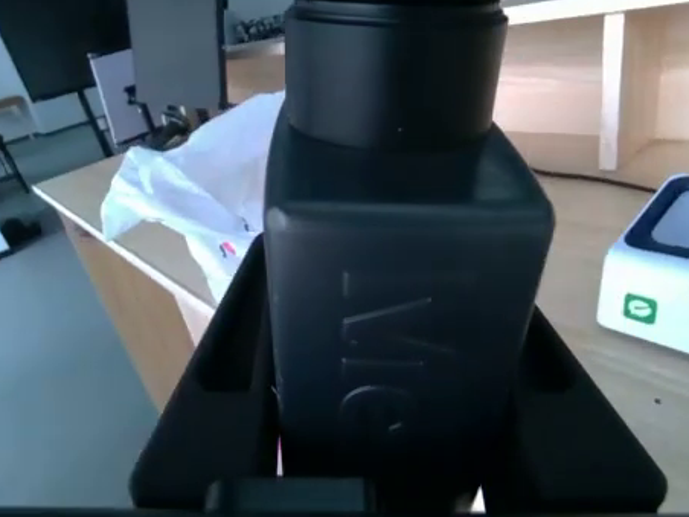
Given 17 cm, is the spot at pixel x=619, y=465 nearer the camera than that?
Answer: yes
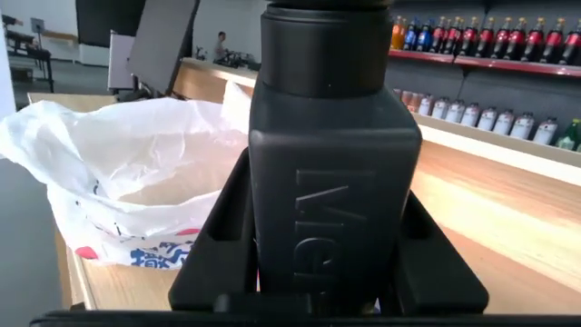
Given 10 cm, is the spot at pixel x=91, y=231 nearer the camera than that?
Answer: no
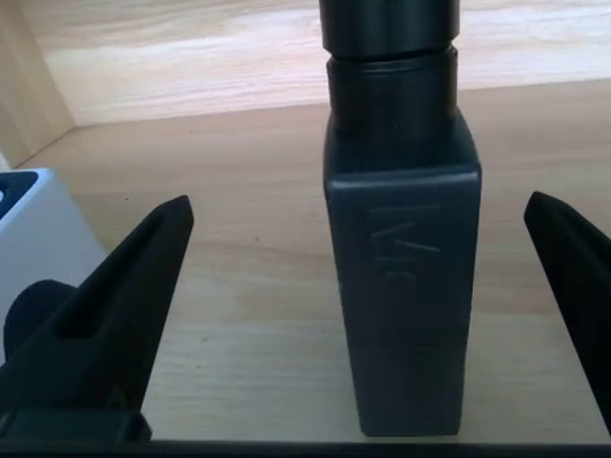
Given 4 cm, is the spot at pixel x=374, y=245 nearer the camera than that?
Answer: no
